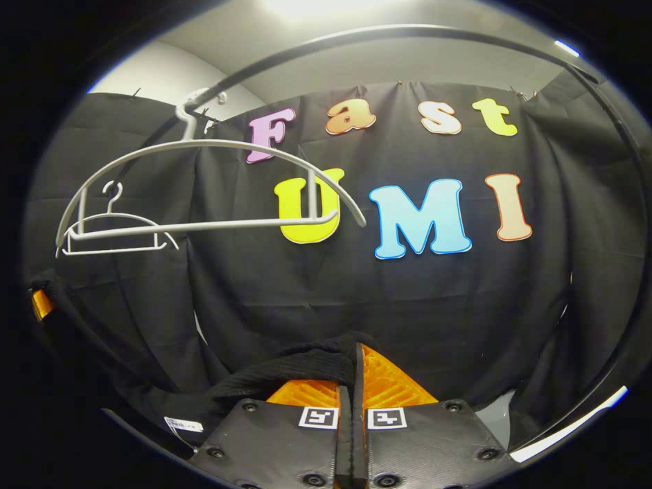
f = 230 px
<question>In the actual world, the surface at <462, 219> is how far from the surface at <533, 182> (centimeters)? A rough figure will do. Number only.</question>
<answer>40</answer>
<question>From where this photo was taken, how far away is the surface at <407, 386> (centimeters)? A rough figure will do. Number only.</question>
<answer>8</answer>
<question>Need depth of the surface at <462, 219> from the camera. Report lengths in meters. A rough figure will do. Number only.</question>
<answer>0.66</answer>
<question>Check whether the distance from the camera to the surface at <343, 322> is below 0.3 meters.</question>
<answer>no</answer>
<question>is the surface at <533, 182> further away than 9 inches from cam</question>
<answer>yes</answer>
